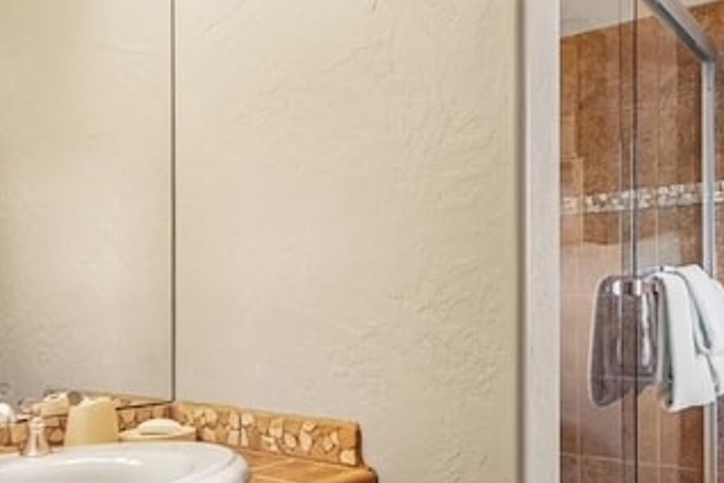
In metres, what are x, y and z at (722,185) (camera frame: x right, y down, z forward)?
(1.15, -0.18, 2.27)

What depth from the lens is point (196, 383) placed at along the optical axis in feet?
4.56

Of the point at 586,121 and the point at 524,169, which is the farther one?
the point at 586,121

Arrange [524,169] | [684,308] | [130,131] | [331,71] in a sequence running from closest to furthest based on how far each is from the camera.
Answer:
[524,169] < [331,71] < [130,131] < [684,308]

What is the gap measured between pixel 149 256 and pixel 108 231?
89mm

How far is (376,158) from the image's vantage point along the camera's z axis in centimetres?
117

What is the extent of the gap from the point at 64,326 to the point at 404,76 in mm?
780

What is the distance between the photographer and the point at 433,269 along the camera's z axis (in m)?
1.10

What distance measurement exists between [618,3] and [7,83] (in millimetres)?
1338

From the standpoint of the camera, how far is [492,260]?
1046mm

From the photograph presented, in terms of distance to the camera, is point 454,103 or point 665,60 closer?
point 454,103

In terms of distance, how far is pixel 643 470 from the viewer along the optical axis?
1.93 meters

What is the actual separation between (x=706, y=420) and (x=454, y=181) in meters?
1.59

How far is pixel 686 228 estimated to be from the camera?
213cm

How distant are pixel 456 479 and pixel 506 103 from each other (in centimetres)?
55

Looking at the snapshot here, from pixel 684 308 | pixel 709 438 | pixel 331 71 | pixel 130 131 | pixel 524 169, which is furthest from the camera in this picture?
pixel 709 438

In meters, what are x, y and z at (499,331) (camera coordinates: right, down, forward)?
(0.20, 0.13, 1.03)

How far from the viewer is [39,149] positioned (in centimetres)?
142

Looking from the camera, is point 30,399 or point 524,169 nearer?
point 524,169

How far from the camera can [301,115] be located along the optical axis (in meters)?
1.27

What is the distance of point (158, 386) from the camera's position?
56.3 inches

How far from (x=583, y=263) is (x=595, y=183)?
0.69ft

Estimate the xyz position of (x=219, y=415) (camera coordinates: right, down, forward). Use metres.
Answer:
(-0.25, 0.32, 1.35)
